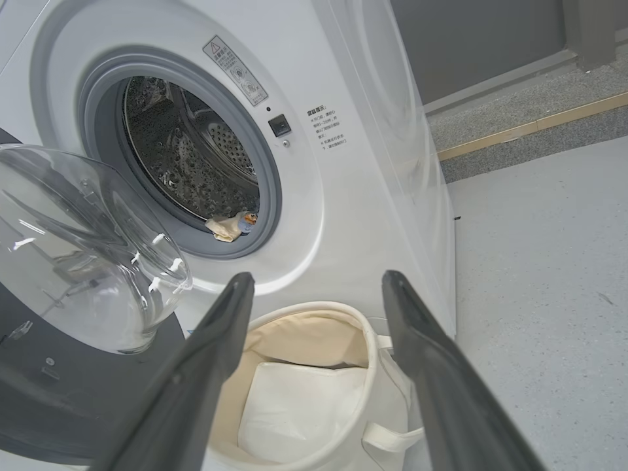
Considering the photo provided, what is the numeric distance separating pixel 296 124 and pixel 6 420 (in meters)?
0.368

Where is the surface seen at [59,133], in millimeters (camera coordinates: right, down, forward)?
(-418, -167, 523)

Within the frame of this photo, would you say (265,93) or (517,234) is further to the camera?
(517,234)

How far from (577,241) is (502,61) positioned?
2.439 ft

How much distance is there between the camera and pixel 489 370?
53.3cm

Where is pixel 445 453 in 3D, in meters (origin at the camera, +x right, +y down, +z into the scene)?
(0.025, 0.042, 0.061)

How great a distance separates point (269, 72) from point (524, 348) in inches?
22.76

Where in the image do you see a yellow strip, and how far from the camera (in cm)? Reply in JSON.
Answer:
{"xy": [555, 120], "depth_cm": 85.5}

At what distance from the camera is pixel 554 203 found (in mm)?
764

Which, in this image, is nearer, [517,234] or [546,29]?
[517,234]

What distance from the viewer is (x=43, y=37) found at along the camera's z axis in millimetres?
414

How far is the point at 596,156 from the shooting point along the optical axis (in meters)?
0.826

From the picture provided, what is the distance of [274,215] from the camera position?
1.622 ft

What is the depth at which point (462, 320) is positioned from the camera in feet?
2.061

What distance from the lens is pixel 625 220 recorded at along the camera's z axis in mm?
638

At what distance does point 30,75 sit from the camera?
45.0 cm

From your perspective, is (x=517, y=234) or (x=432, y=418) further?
(x=517, y=234)

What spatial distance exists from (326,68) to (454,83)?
102.8cm
